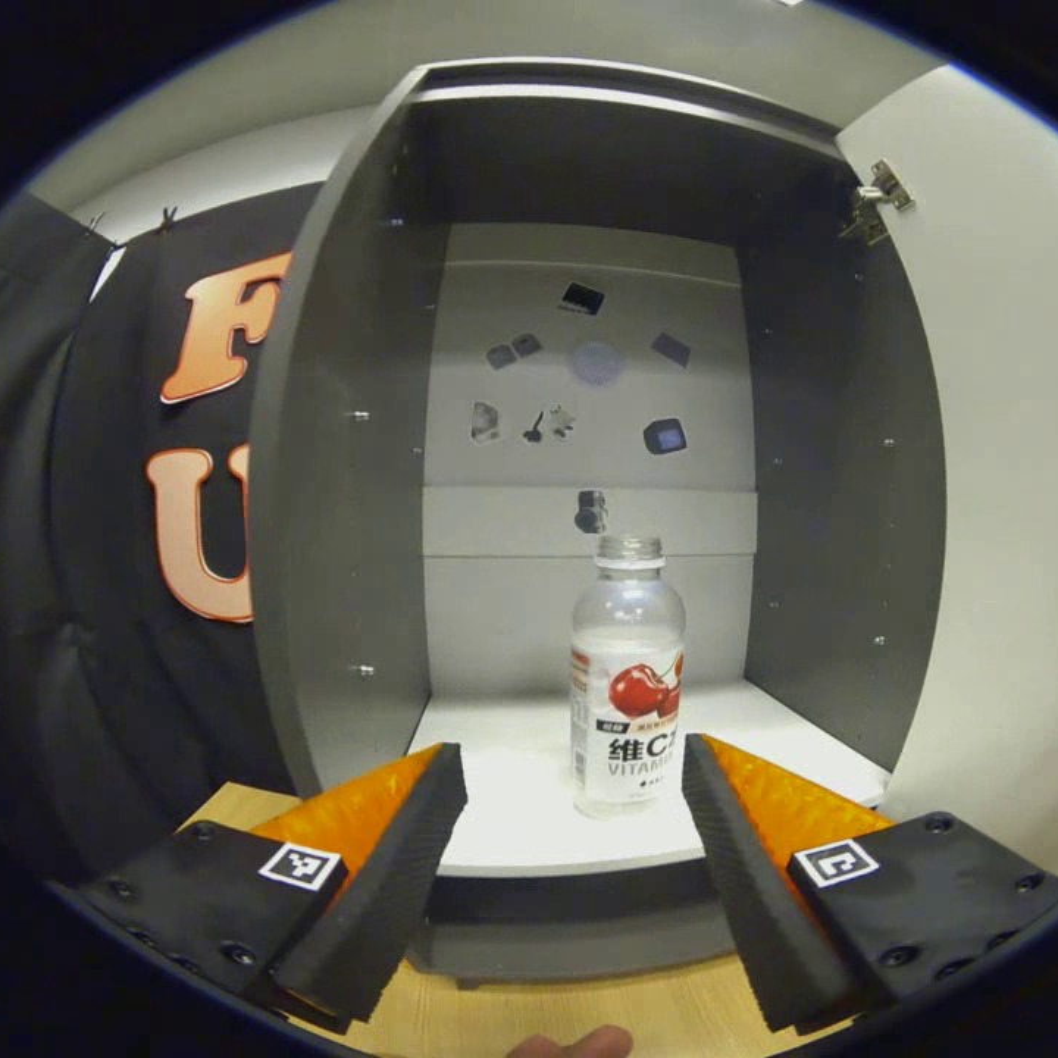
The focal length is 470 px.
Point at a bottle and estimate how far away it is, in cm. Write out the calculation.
Pixel: (628, 612)
Edges: (570, 675), (679, 678)
Size in the image = √((679 - 570)² + (678 - 675)²) = 109 px
True size ≈ 5.8 cm
Depth = focal length × true size / size in the image = 470 × 5.8 / 109 = 25.0 cm
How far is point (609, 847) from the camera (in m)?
0.21
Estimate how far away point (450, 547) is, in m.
0.45
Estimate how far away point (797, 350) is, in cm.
38.5
